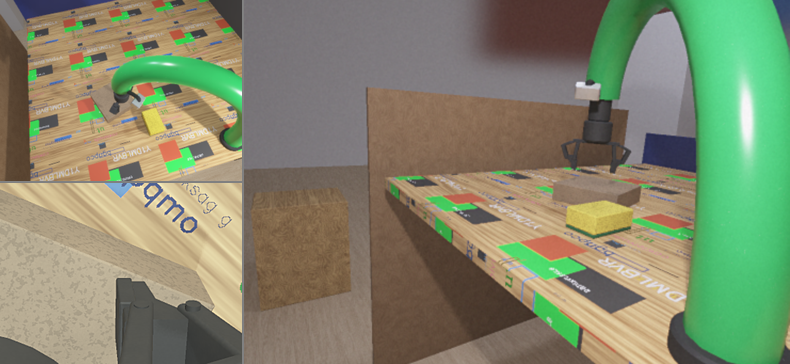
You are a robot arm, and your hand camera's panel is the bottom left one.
Depth estimate for the box at pixel (12, 270), please. Give it in cm. Format: JSON

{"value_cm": 19.1}

Give me the depth of the spot at (144, 271). Give it in cm. Format: JSON

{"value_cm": 20.4}

Is the spot at (140, 269) more than 35 cm from where the picture was taken? Format: JSON

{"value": false}

What's the depth of the spot at (28, 311) in this frame? Give it in cm. Format: JSON

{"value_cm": 20.0}

Please report the distance between the lens and the spot at (198, 185). Give it in cm. Format: JSON

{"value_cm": 22.2}

What's the distance from my viewpoint to the spot at (178, 293)? Give it in cm. Format: JSON

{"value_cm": 20.1}

